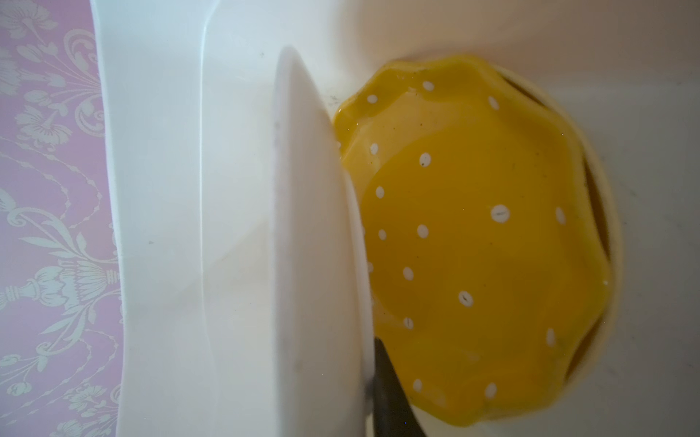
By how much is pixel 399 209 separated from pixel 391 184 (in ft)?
0.057

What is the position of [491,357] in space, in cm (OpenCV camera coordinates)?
(6.8, 6.7, 12.1)

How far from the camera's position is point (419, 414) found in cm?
16.5

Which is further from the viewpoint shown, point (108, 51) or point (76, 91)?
point (76, 91)

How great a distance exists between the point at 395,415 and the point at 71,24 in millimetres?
533

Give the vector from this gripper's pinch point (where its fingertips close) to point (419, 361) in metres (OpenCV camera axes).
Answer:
(0.043, 0.036, 0.059)

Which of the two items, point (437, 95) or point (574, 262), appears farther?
point (437, 95)

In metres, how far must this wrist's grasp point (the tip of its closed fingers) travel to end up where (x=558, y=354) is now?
0.081

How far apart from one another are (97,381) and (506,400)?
0.662 m

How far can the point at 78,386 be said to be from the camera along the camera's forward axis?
1.413 feet

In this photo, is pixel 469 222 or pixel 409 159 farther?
pixel 409 159

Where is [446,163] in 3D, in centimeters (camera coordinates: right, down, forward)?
(5.2, -2.6, 13.7)

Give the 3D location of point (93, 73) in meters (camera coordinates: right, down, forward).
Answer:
(-0.361, -0.183, 0.341)

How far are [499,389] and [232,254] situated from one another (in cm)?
20.4

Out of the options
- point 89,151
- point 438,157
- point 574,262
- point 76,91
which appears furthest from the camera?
point 89,151

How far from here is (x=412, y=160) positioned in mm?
154

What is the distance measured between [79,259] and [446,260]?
1.784ft

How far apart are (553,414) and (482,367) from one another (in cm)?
4.7

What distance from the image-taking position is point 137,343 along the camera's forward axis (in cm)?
18.0

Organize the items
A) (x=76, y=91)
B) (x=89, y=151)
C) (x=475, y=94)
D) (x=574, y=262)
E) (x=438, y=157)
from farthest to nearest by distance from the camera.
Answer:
(x=89, y=151)
(x=76, y=91)
(x=438, y=157)
(x=475, y=94)
(x=574, y=262)

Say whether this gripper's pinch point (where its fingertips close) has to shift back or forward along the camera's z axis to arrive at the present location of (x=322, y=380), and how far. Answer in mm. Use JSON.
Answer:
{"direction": "back", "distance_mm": 22}

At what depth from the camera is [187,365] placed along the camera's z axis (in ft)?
0.582

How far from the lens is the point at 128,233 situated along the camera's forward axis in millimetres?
171

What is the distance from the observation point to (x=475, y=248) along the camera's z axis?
12.8cm

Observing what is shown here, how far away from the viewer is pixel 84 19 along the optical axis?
1.064 ft

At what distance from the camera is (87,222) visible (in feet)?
1.245

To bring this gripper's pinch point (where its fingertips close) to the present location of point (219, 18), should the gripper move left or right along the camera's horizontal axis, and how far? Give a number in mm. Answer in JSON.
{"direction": "left", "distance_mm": 69}
